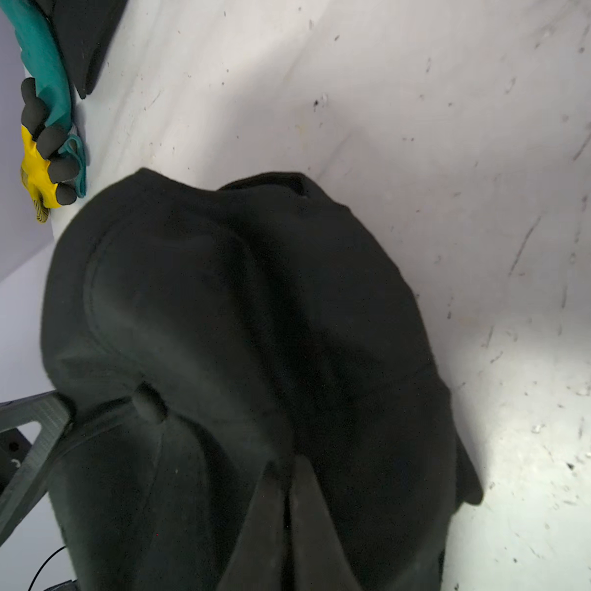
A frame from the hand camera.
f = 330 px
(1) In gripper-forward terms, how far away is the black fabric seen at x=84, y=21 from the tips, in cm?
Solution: 30.4 centimeters
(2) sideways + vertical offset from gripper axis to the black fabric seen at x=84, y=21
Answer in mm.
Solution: left 184 millimeters, up 157 millimeters
